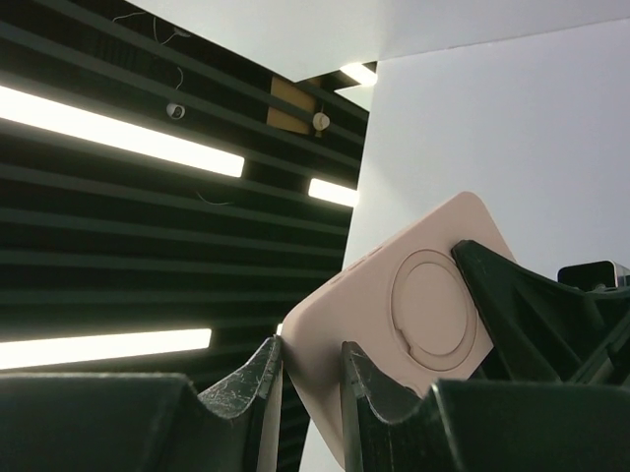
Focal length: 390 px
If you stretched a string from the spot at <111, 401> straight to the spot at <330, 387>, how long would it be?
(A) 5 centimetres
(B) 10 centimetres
(B) 10 centimetres

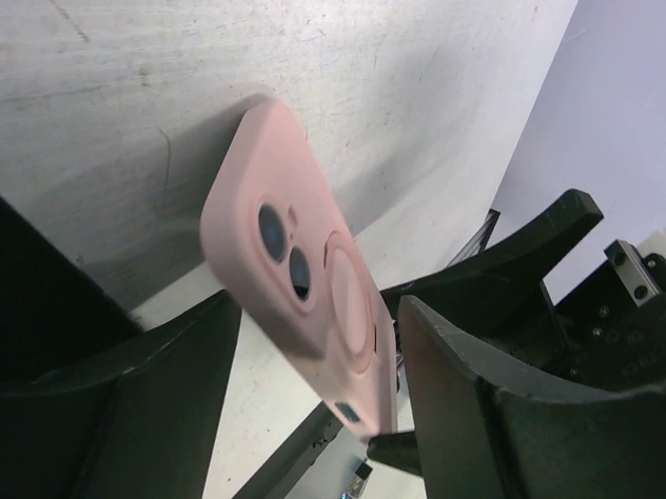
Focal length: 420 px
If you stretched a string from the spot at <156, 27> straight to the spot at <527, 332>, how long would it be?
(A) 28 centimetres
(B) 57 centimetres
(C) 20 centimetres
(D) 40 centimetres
(C) 20 centimetres

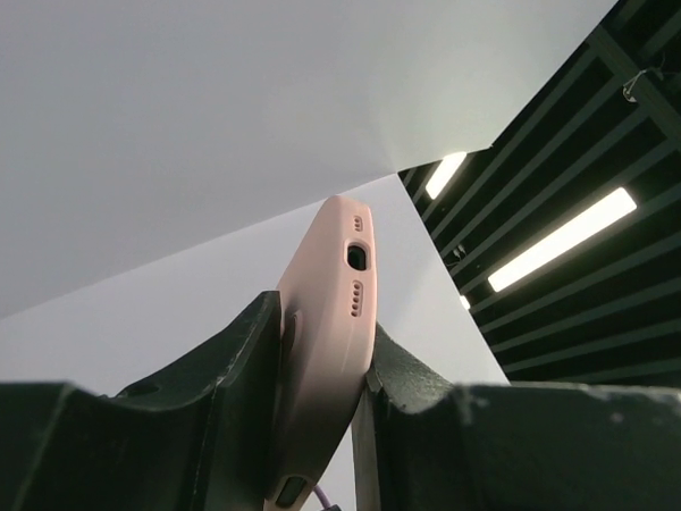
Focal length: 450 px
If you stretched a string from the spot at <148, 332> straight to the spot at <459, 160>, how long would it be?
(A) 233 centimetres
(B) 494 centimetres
(A) 233 centimetres

